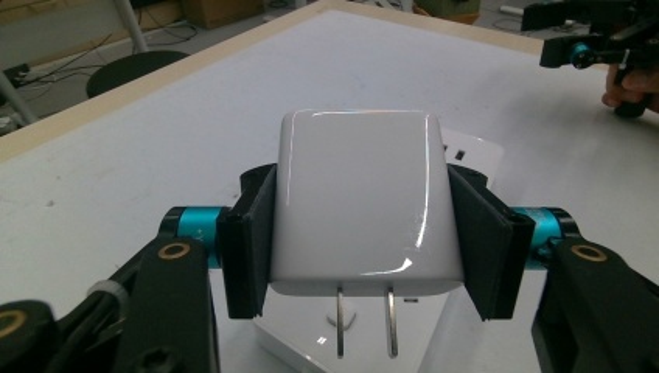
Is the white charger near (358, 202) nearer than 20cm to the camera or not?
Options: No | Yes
Yes
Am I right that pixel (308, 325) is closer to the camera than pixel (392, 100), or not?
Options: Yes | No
Yes
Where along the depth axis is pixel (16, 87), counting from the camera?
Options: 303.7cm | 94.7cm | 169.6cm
169.6cm
